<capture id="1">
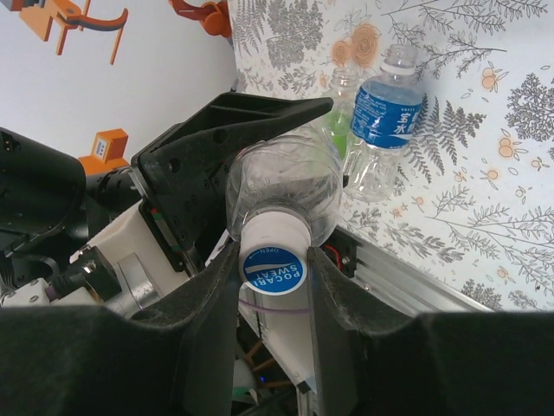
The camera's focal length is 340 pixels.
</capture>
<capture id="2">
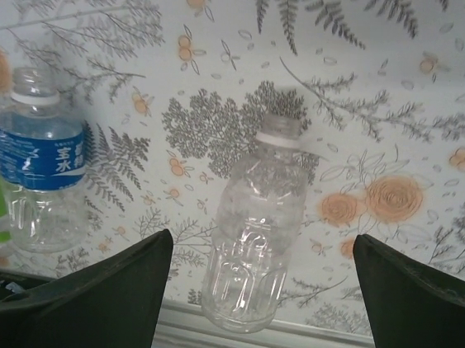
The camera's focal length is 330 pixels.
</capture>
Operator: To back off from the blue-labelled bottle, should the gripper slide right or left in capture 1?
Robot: Left
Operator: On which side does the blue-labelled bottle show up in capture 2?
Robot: Left
